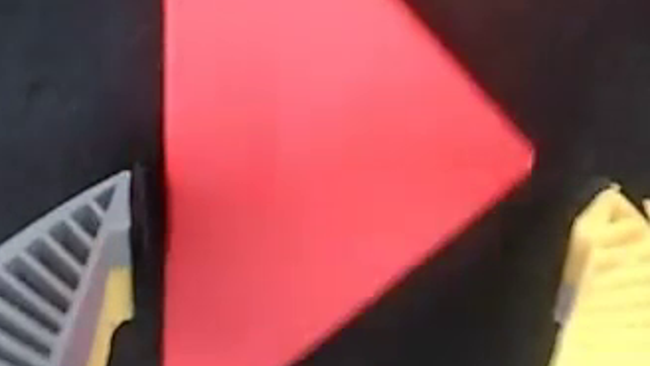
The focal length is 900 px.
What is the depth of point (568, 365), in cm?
9.2
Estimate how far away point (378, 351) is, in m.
0.144
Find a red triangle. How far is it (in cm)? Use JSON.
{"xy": [330, 145], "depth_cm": 12.7}
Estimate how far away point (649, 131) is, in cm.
13.1
